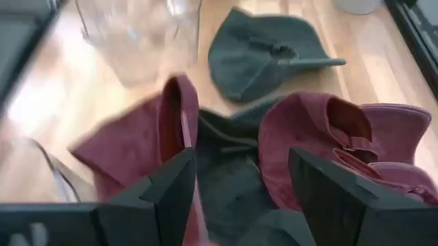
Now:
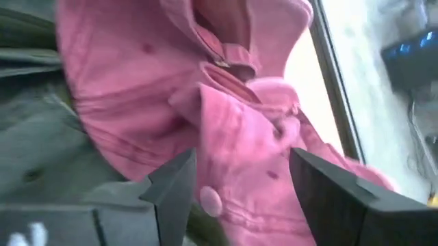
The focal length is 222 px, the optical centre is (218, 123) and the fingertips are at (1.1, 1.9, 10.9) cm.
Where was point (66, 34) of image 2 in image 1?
[262, 132]
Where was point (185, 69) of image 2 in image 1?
[322, 151]
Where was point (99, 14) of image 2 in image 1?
[277, 122]
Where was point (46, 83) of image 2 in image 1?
[245, 154]
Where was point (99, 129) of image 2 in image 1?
[271, 181]
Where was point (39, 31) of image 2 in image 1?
[249, 130]
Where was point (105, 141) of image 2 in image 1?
[272, 188]
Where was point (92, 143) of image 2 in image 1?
[266, 188]
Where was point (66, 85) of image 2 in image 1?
[257, 157]
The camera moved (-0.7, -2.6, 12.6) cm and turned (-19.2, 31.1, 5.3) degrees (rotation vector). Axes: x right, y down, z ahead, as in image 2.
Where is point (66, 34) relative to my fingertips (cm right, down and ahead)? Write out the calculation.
In image 1: (262, 132)
Lens distortion: small
Without the rotation = (262, 132) rotated by (19.2, -31.1, -5.3) degrees = (133, 54)
Shift in x = 133 - 66 = 67 px
Pixels from centre = 133 - 218 = -85 px
Depth = (focal length * move right - pixels from centre * move ahead) / shift = (222 * (-0.7) - (-85) * 12.6) / 67 = (-155.4 - (-1071)) / 67 = 915.6 / 67 = 13.7 cm
Right of the camera ~ -9.5 cm
Down from the camera ~ -5.6 cm
Offset = (right, down, depth) - fingertips = (-9.5, -5.6, 13.7) - (1.1, 1.9, 10.9) = (-10.6, -7.5, 2.8) cm
Would closing now pinch that exact spot? no
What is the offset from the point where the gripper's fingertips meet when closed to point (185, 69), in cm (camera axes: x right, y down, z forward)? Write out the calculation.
In image 1: (322, 151)
Lens distortion: small
Without the rotation = (322, 151) rotated by (19.2, -31.1, -5.3) degrees = (193, 71)
Shift in x = 193 - 185 = 8 px, too small to triangulate
Depth by eye ~ 18.3 cm
Right of the camera = (x - centre x) * depth / focal length = (185 - 218) * 18.3 / 222 = -2.7 cm
Down from the camera = (y - centre y) * depth / focal length = (69 - 123) * 18.3 / 222 = -4.5 cm
Offset = (right, down, depth) - fingertips = (-2.7, -4.5, 18.3) - (1.1, 1.9, 10.9) = (-3.8, -6.4, 7.4) cm
Would closing now pinch that exact spot? no
